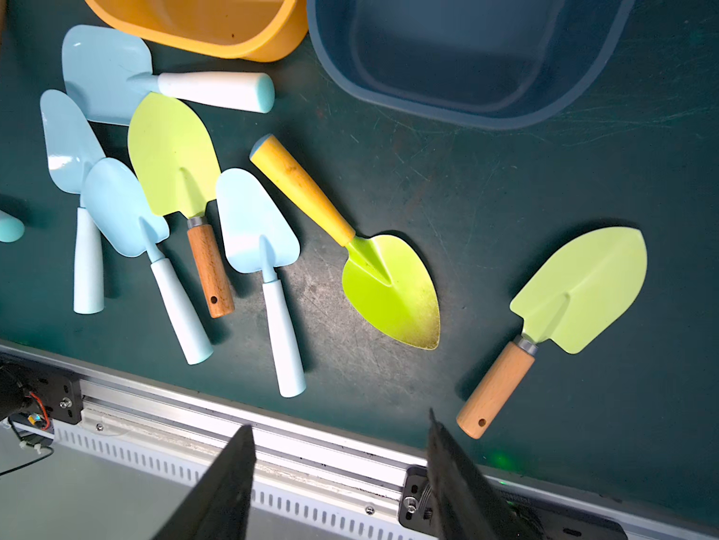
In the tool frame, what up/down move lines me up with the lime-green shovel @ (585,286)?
Move 3.6 centimetres down.
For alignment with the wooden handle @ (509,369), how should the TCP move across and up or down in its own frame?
Move the gripper 13.8 centimetres to the right and 9.9 centimetres down.
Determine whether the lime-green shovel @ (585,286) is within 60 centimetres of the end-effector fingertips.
Yes
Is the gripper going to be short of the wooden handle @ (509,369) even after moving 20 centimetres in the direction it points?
No
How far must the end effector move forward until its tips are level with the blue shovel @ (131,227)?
About 23.3 centimetres, forward only.
